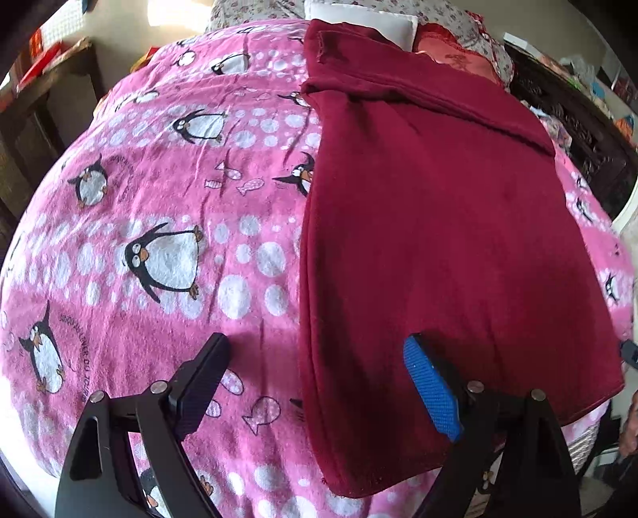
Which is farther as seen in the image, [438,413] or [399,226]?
[399,226]

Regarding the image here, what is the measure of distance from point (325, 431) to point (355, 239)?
0.100m

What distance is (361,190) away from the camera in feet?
0.490

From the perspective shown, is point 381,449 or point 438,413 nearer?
point 438,413

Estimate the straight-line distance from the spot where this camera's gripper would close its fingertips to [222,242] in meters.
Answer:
0.075

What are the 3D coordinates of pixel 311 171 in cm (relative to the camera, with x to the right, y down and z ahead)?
(-0.4, -7.0, 16.9)

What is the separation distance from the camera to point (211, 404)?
98 millimetres

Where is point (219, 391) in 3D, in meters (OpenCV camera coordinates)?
(-0.047, 0.060, 0.102)

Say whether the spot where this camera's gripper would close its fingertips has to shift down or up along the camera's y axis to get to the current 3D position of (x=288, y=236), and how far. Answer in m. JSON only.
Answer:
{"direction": "up", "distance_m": 0.053}

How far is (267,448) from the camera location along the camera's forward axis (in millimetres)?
91

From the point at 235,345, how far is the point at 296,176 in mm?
118

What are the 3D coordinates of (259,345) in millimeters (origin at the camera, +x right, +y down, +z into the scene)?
(-29, 39, 115)

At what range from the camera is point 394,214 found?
145mm

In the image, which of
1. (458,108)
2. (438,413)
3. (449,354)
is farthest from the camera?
(458,108)

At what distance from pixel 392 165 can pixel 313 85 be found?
14.1 centimetres

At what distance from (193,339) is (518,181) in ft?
0.979

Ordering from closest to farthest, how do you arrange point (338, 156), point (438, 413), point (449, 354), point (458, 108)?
1. point (438, 413)
2. point (449, 354)
3. point (338, 156)
4. point (458, 108)

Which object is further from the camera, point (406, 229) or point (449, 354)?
point (406, 229)

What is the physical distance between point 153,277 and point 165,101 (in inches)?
7.91

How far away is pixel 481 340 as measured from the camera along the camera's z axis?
11.5 cm

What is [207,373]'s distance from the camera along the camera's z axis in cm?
8.4

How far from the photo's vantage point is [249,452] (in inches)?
3.50

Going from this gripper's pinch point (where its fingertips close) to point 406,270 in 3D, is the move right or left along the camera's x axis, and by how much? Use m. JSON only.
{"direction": "right", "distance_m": 0.050}

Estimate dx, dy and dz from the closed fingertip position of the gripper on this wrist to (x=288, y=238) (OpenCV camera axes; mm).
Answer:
(-17, -52, 12)

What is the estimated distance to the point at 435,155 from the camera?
0.576 feet

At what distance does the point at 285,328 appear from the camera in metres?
0.121

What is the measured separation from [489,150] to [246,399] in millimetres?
315
